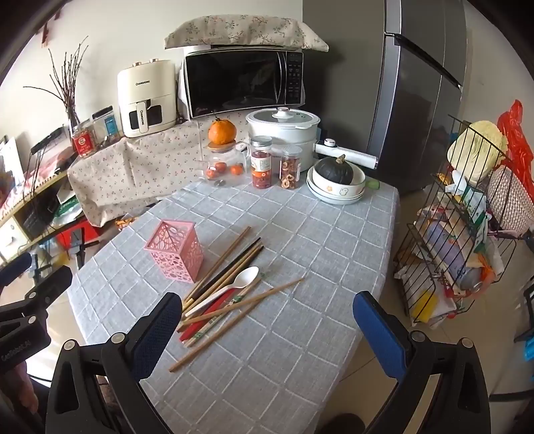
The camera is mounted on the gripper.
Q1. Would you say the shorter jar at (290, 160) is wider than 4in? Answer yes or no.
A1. No

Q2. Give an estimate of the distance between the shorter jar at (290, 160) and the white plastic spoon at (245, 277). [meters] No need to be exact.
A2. 0.34

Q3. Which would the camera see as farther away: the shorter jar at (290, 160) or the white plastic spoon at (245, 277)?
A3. shorter jar

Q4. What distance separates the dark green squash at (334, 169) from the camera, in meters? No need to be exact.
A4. 0.48

